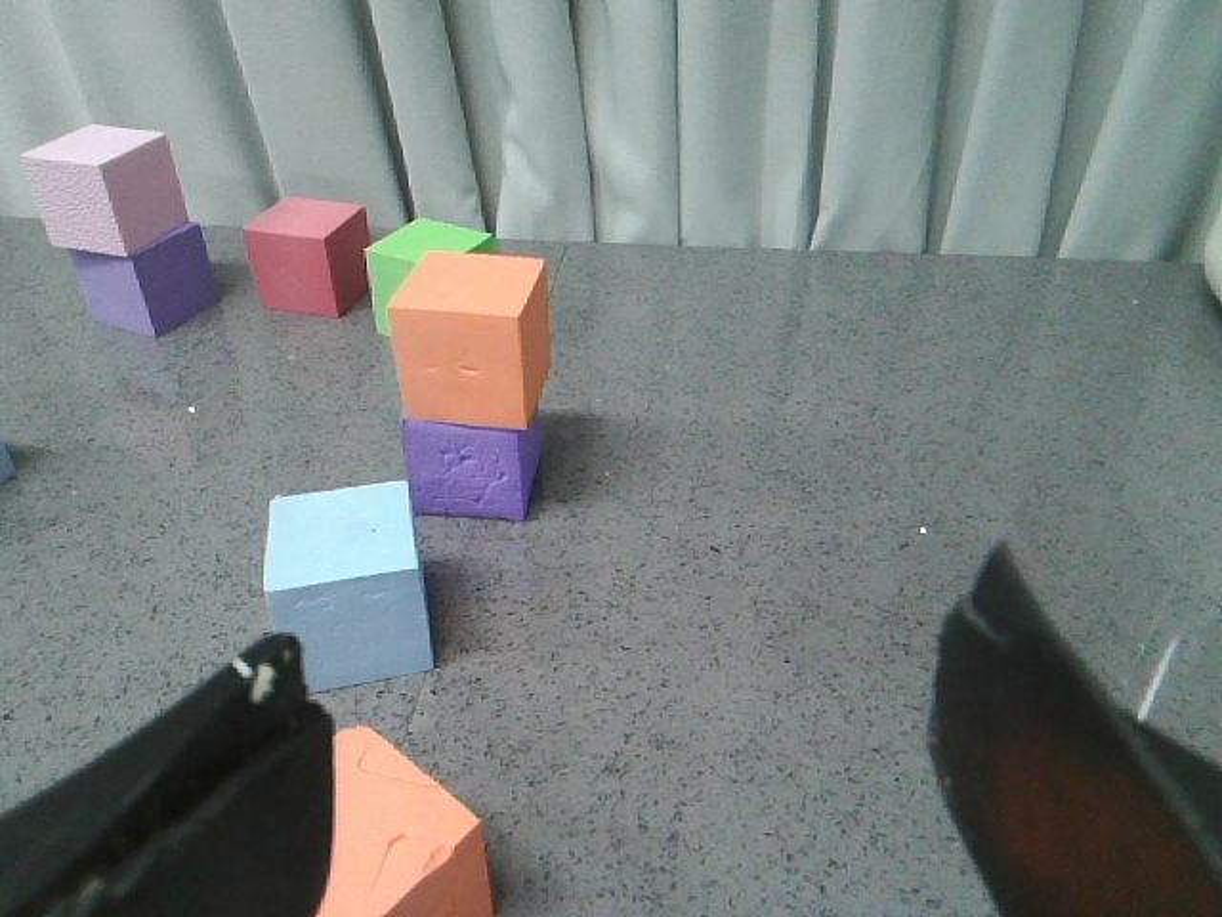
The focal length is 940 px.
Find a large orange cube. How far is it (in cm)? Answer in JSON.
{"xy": [468, 314], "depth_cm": 41.8}
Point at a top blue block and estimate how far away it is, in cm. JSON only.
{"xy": [329, 535], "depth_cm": 38.9}
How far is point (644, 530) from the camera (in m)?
0.482
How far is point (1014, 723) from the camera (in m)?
0.094
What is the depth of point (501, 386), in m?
0.438
